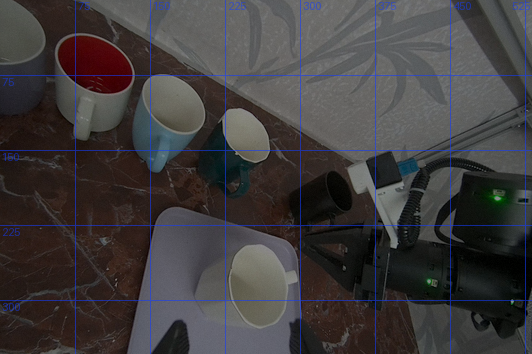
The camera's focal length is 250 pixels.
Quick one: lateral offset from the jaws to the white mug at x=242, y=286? 0.8 cm right
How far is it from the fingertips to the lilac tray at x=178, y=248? Roughly 27.5 cm
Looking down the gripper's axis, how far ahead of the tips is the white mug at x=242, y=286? Roughly 17.9 cm
